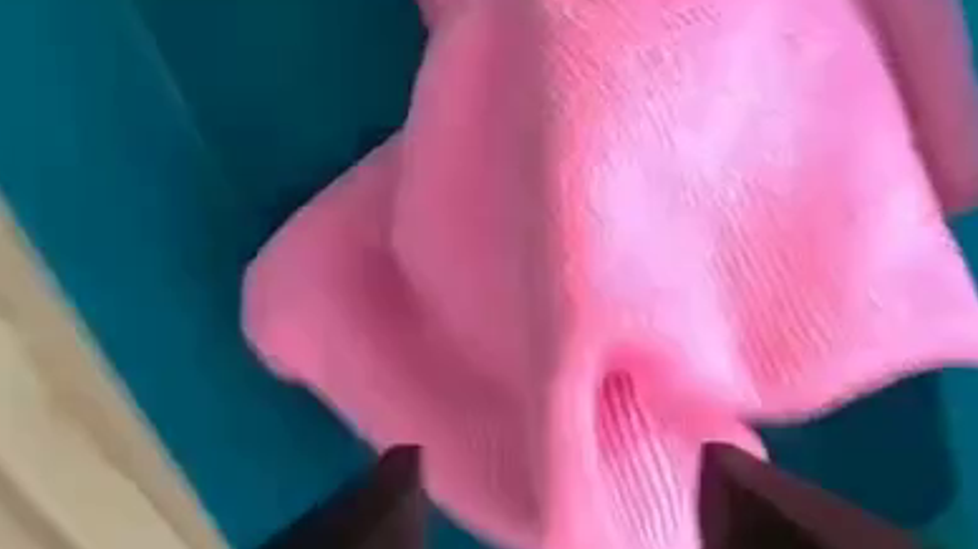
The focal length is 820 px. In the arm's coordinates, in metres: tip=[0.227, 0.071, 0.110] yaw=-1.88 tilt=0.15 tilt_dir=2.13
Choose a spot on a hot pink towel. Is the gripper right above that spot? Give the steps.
Hot pink towel: at (654, 212)
Going straight down, the gripper lands at: (572, 366)
Gap right in the image ≈ 0.011 m
Gap up in the image ≈ 0.024 m
Image right, in the arm's axes = (cos(yaw), sin(yaw)) = (cos(-1.88), sin(-1.88)) = (-0.304, -0.953)
Image up, in the arm's axes = (-sin(yaw), cos(yaw)) = (0.953, -0.304)
Move = gap right · image right + gap up · image up = 0.011 · (-0.304, -0.953) + 0.024 · (0.953, -0.304) = (0.020, -0.018) m
Goal = tip + move = (0.227, 0.071) + (0.020, -0.018) = (0.247, 0.053) m
Distance to move = √(0.020² + (-0.018)²) = 0.027 m
Lined up (within 0.02 m)? 0.027 ≥ 0.02, so no
